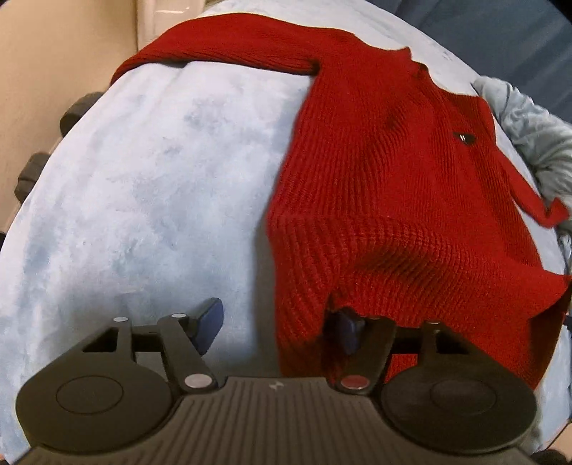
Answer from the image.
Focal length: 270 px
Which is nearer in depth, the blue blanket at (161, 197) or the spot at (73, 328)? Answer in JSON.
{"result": "spot at (73, 328)"}
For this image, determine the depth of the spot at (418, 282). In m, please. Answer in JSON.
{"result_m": 0.14}
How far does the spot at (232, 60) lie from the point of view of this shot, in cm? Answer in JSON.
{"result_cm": 22}
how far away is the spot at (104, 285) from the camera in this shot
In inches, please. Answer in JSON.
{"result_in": 5}
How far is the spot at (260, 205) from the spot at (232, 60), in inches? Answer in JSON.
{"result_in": 7}
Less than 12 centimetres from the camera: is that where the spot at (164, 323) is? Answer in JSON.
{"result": true}
